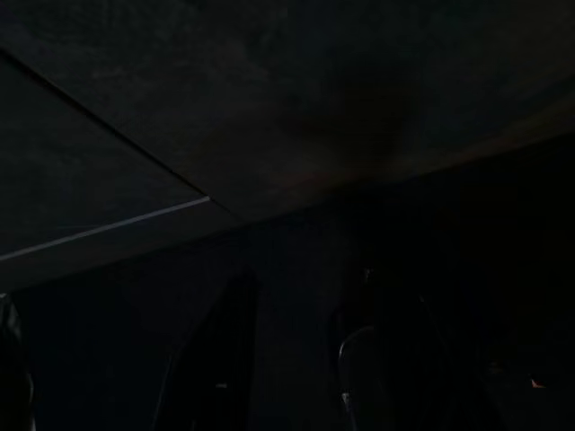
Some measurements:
> nearer the camera? pixel (x=39, y=359) or pixel (x=280, y=184)
pixel (x=280, y=184)
> Let me know whether pixel (x=148, y=92) is farther from the camera than 0.06 m.
Yes.
> Depth estimate for pixel (x=99, y=158), please. I need it in meters. Just the number.
0.186
